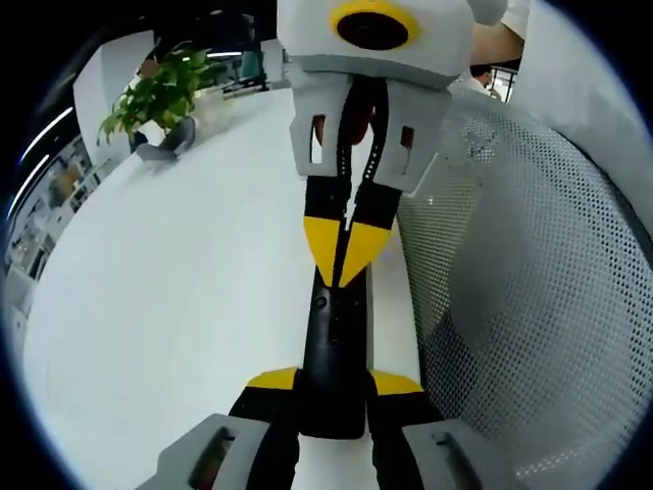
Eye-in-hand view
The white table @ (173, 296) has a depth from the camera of 15.7 cm.
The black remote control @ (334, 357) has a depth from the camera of 12.5 cm.
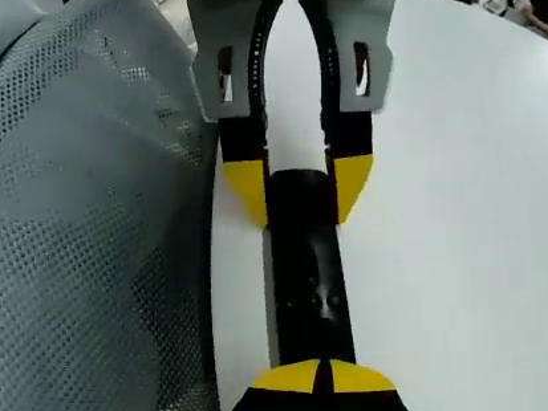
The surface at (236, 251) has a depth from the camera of 16.8 cm.
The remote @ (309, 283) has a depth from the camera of 14.4 cm.
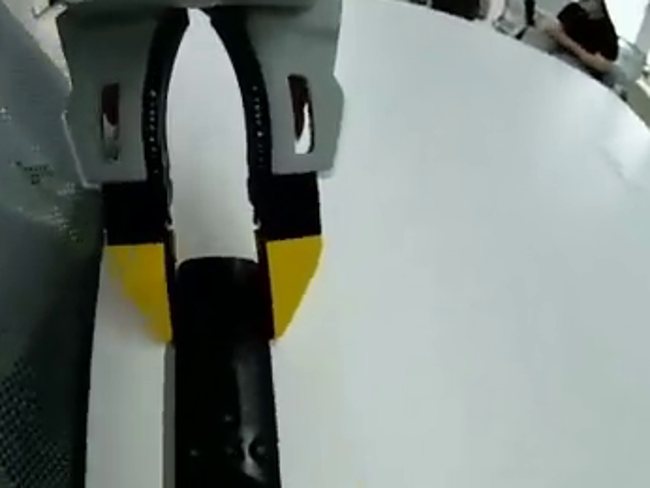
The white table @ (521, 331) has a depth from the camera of 20.5 cm.
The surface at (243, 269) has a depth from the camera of 17.9 cm.
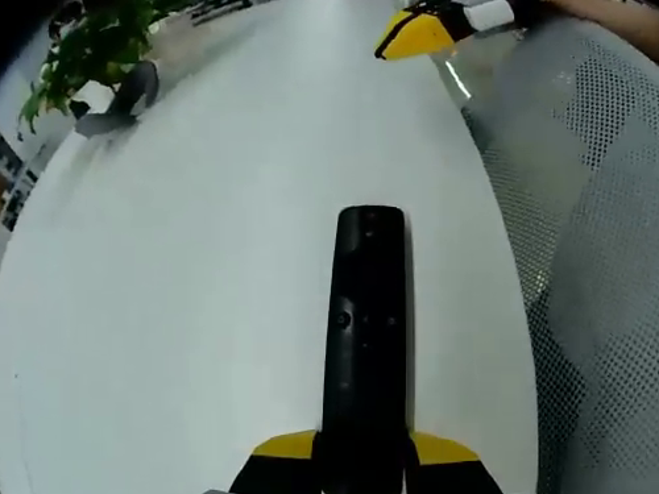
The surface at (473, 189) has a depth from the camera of 17.5 cm.
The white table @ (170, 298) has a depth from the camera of 17.0 cm.
